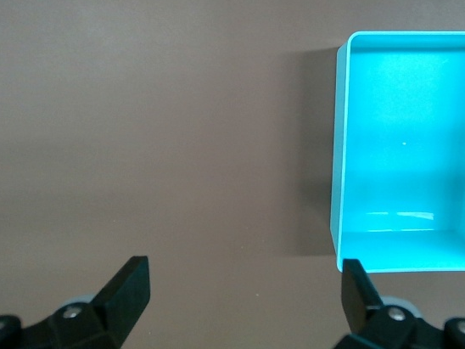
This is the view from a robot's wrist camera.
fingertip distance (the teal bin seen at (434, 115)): 449 mm
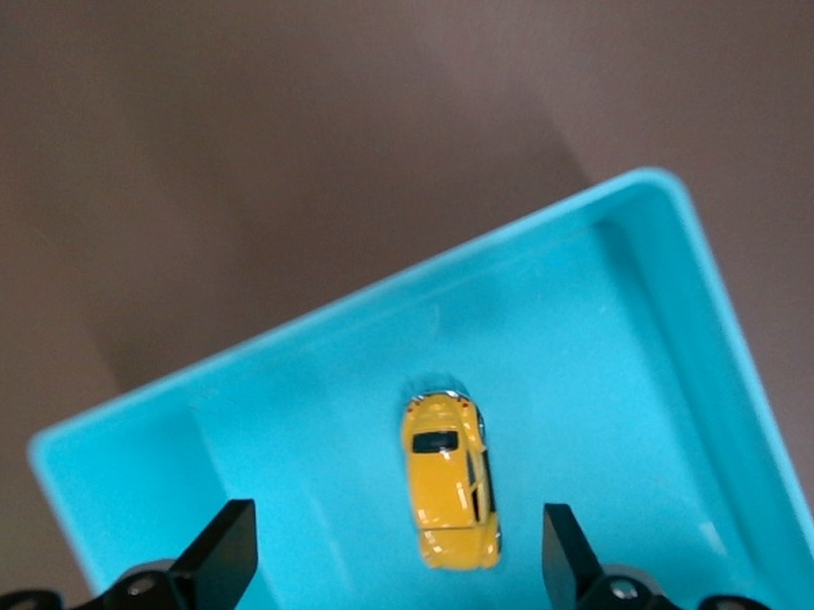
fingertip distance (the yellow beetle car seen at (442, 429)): 120 mm
